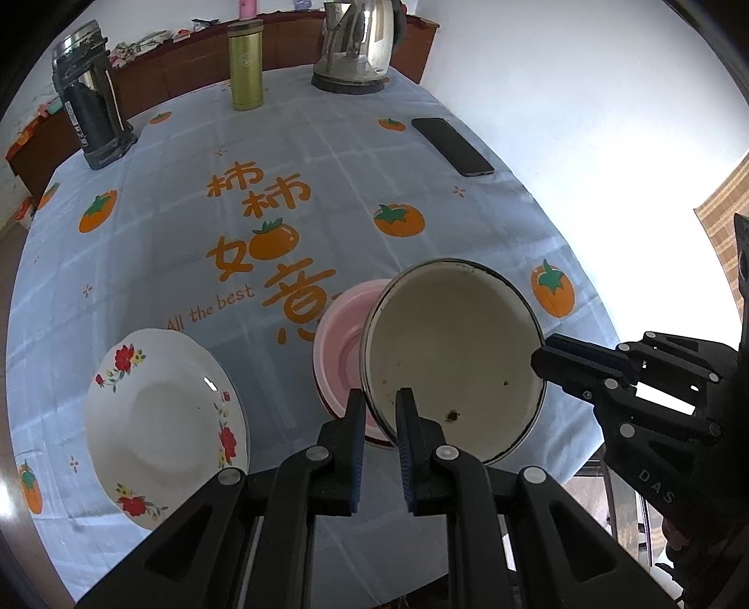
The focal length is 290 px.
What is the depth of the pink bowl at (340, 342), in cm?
20.6
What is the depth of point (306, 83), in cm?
45.0
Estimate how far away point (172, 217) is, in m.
0.284
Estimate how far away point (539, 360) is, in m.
0.136
